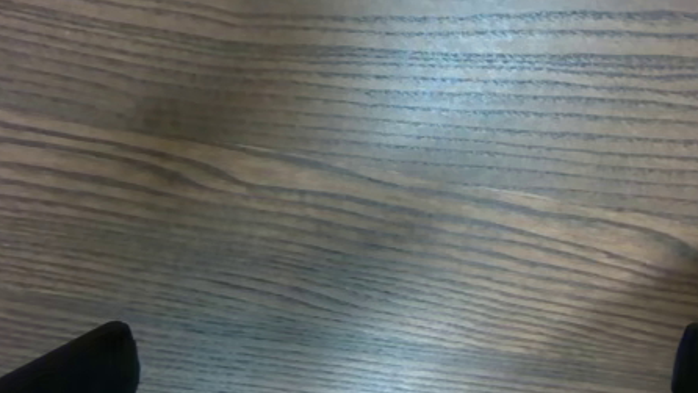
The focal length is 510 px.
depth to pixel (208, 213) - 8.4 inches
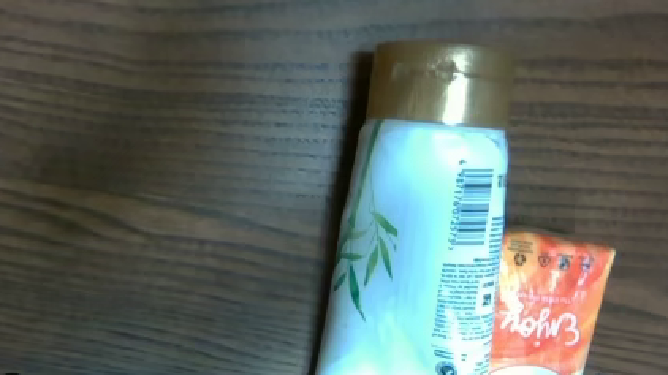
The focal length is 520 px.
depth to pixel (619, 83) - 8.8 inches
